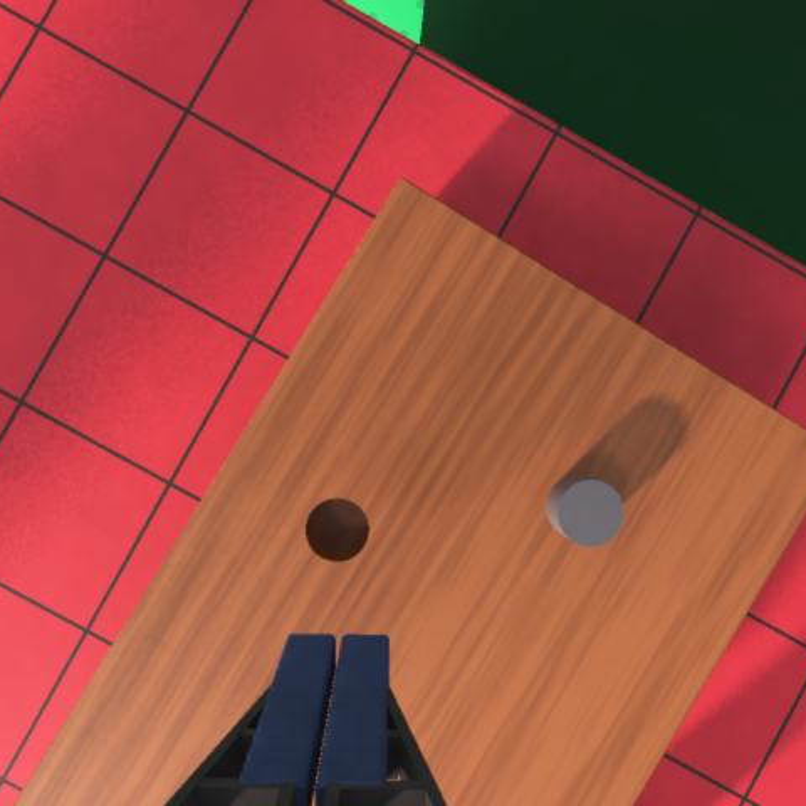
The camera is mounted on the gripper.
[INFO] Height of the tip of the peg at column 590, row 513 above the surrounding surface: 1.1cm
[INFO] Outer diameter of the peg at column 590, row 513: 1.6cm
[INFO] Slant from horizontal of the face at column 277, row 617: 0 degrees
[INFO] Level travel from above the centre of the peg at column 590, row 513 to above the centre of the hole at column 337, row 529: 6.0cm
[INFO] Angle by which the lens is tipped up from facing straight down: 2 degrees
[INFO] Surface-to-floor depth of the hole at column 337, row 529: 1.3cm
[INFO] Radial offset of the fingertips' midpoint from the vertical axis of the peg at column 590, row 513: 6.0cm
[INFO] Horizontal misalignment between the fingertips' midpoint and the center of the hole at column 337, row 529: 1.4cm
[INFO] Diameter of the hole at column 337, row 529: 1.6cm
